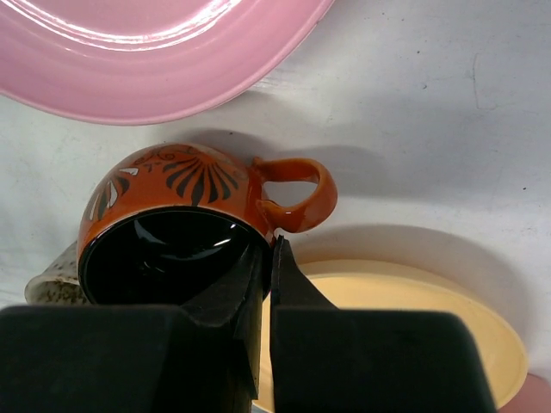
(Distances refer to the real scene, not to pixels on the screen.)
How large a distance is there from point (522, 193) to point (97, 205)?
0.185 metres

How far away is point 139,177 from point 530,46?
0.151 m

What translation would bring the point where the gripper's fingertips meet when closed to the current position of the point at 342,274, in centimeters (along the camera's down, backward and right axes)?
(1.8, -2.7, 3.7)

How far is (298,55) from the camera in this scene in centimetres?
13.5

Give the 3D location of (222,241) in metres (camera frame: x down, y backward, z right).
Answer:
(0.018, -0.169, -0.030)

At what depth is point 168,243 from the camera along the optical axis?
164 mm

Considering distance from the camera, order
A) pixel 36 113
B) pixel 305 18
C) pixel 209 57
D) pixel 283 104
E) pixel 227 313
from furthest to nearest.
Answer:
pixel 36 113 → pixel 283 104 → pixel 209 57 → pixel 305 18 → pixel 227 313

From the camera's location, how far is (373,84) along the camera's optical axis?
13.8 cm

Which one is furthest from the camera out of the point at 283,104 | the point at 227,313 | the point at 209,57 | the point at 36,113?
the point at 36,113

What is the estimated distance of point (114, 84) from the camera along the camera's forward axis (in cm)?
13.8

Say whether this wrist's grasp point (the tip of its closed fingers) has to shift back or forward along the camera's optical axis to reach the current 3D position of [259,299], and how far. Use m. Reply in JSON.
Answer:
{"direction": "back", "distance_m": 0.067}

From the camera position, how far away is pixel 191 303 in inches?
3.05

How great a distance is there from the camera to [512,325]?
8.53 inches

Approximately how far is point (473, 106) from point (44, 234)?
0.856 ft

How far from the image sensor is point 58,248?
232 mm

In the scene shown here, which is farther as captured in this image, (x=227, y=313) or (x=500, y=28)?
(x=500, y=28)

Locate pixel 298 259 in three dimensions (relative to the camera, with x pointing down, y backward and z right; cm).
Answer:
(3.3, -20.5, 1.0)

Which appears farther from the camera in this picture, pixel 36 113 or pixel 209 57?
pixel 36 113

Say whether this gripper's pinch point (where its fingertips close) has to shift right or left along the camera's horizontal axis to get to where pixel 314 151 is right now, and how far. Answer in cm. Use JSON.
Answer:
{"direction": "right", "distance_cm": 2.1}

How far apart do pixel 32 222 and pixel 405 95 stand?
236 millimetres

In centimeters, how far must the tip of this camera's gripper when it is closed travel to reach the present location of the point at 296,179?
3.2

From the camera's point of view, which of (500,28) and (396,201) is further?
(396,201)

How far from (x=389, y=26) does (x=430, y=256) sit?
0.407ft

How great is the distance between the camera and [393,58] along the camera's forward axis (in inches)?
5.17

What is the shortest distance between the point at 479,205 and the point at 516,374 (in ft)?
0.401

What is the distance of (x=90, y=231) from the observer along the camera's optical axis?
118 mm

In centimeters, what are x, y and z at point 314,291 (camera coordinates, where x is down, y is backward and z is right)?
(2.3, -8.8, 0.8)
